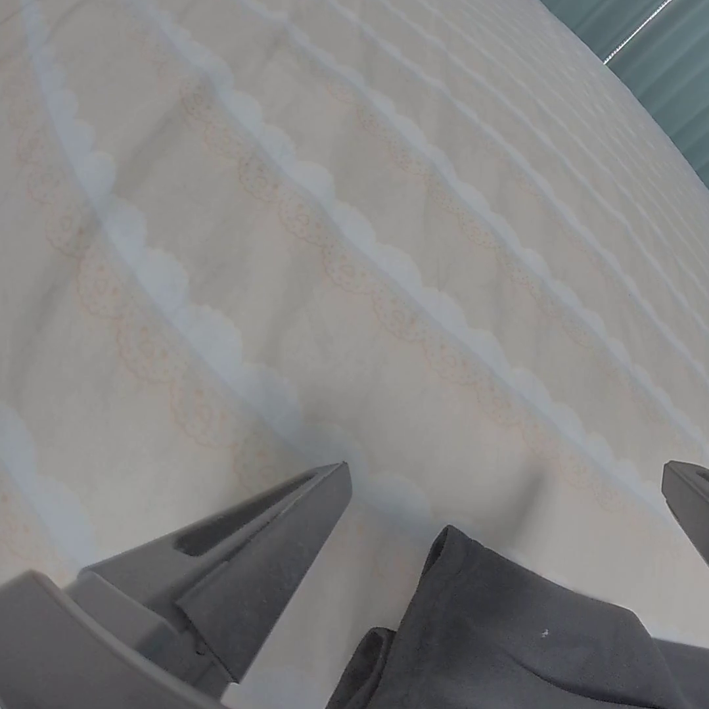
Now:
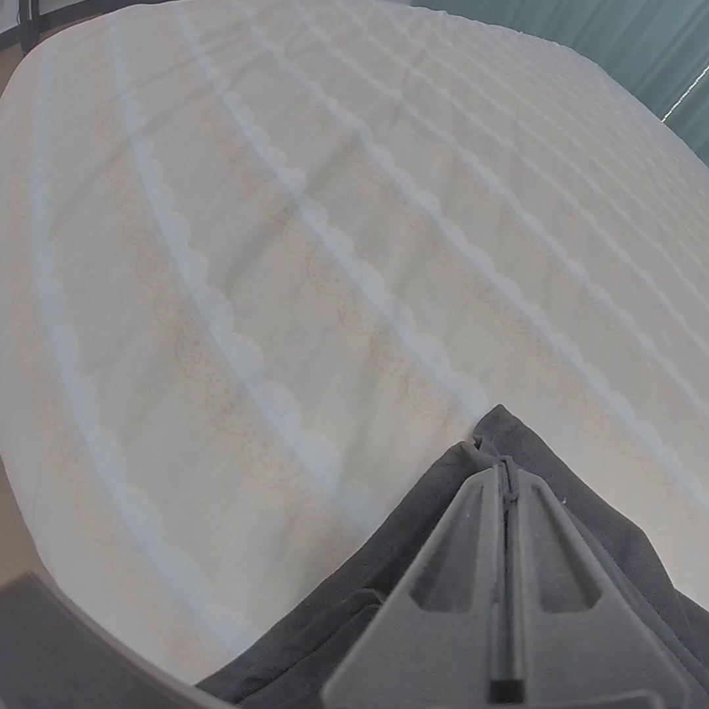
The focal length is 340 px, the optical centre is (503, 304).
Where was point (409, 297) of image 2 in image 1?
[287, 360]
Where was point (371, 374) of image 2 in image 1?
hidden
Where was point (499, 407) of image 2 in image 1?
[449, 511]
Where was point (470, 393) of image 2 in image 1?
[404, 502]
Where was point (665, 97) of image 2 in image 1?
[607, 39]
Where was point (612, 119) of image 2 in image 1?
[557, 59]
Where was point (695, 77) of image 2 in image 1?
[641, 21]
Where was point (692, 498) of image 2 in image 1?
[673, 531]
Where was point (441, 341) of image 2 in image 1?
[347, 429]
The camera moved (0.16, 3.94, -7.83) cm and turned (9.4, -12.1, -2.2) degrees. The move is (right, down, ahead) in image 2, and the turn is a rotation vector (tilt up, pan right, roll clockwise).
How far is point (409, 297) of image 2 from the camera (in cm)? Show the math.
Same point in image 1: (287, 360)
Lens distortion: too large to triangulate
Depth ≈ 19.3 cm
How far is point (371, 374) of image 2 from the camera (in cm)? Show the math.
Same point in image 1: hidden, so can't triangulate
Depth ≈ 16.0 cm
